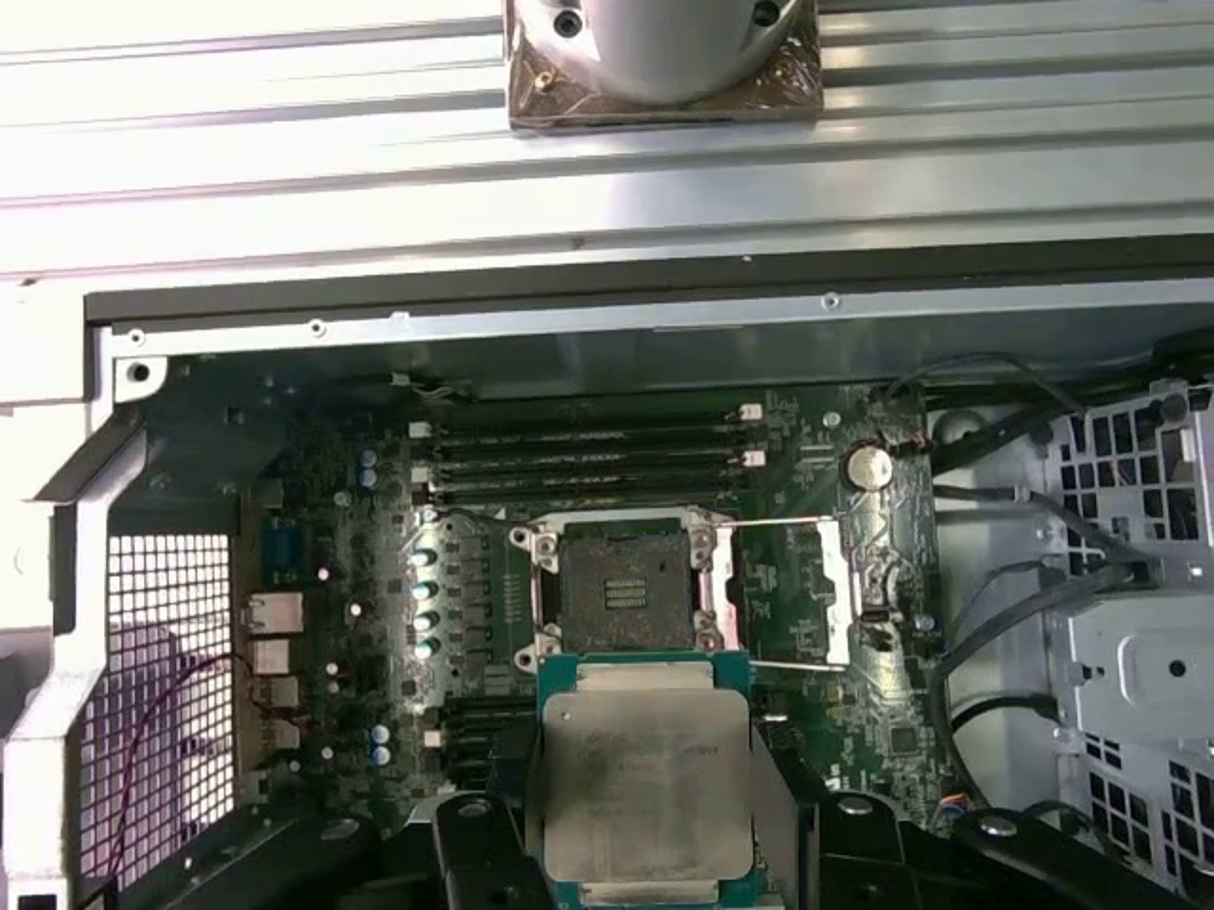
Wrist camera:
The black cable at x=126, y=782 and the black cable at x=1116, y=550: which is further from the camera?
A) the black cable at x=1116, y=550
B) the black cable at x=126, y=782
A)
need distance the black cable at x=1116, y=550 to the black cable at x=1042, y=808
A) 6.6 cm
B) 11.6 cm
B)
